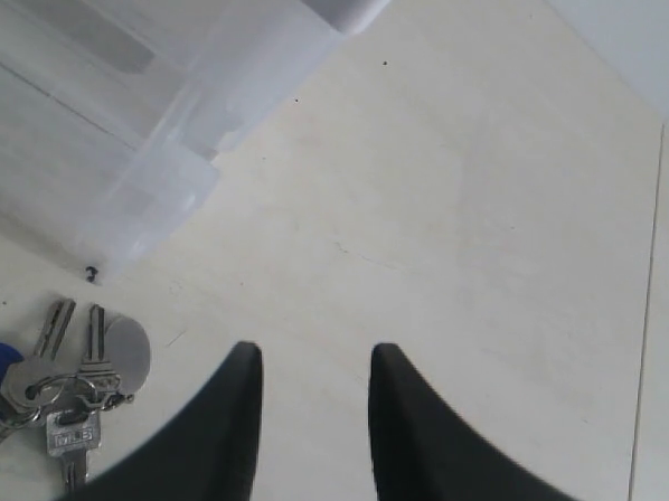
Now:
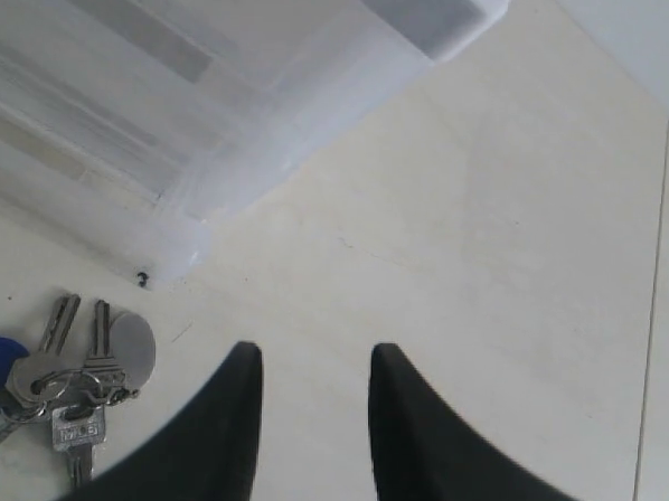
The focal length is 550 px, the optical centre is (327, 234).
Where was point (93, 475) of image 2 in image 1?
[87, 480]
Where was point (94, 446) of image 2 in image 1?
[88, 451]
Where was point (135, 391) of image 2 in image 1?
[130, 396]
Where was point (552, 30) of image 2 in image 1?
[547, 35]
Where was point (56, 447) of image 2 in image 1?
[50, 453]
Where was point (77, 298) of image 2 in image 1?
[72, 302]
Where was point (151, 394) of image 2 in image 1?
[146, 399]
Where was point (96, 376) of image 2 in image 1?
[91, 381]
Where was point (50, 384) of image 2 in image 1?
[45, 389]
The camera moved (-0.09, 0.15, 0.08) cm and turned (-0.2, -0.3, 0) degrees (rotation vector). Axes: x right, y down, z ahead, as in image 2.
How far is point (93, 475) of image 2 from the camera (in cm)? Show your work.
Same point in image 1: (87, 480)
Lens distortion: small
Corrected for the turn = (87, 480) rotated by (0.2, 0.3, 0) degrees = (91, 477)
Disparity in x = 91 - 93 = -2 px, too small to triangulate
Depth by eye ≈ 26.8 cm
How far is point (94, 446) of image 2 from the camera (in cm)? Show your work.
Same point in image 1: (88, 451)
Lens distortion: small
Corrected for the turn = (88, 451) rotated by (0.2, 0.3, 0) degrees = (92, 448)
Disparity in x = 92 - 94 = -2 px, too small to triangulate
Depth by eye ≈ 27.1 cm
